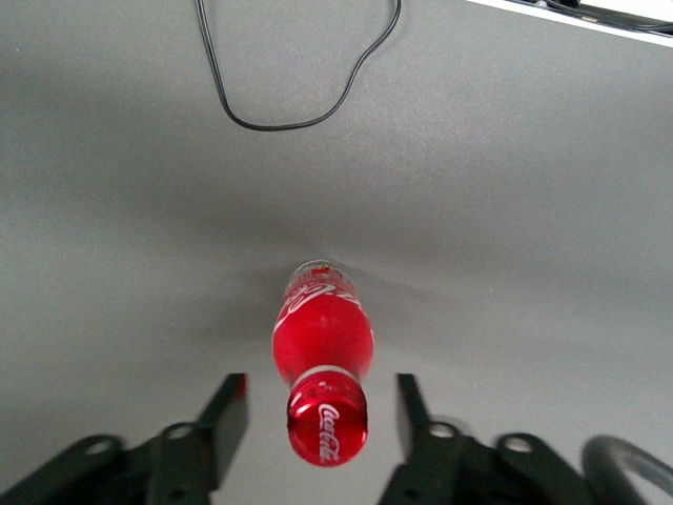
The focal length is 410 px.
- Which has more distance from the camera: the spot at (515, 176) or the spot at (313, 404)?
- Farther: the spot at (515, 176)
- Which has more distance from the camera: the spot at (347, 382) or the spot at (602, 446)?
- Farther: the spot at (602, 446)
- Checking: how far is the spot at (482, 306) from my camera right now?
- That's 31.9 cm.
